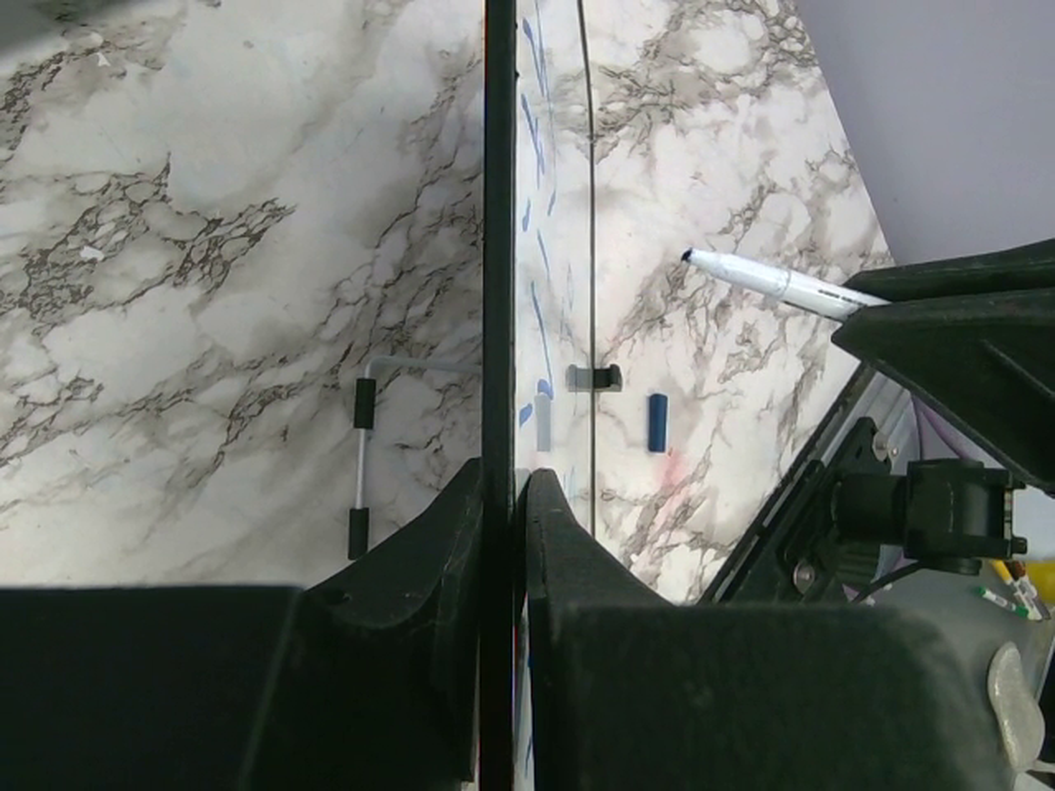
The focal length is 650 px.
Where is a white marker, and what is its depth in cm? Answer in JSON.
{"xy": [829, 300], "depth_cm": 18.5}
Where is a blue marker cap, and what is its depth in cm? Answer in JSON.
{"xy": [656, 402], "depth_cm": 47.1}
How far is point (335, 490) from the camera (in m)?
0.333
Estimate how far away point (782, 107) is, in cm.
59.7
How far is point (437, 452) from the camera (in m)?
0.368
